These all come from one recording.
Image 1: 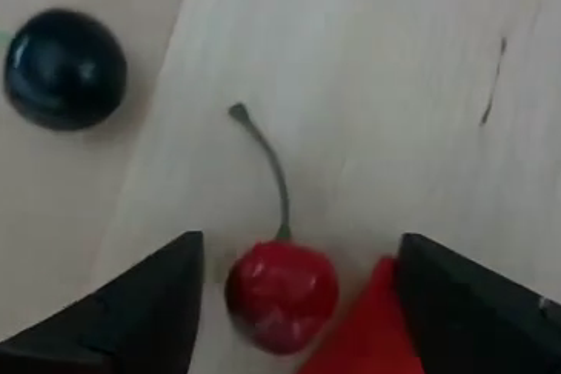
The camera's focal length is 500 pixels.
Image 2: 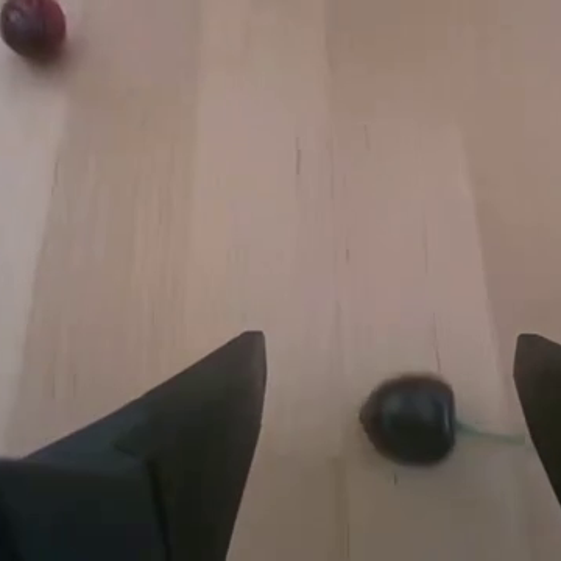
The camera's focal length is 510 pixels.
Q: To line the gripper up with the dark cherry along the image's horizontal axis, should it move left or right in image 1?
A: left
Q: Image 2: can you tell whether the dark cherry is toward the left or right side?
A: right
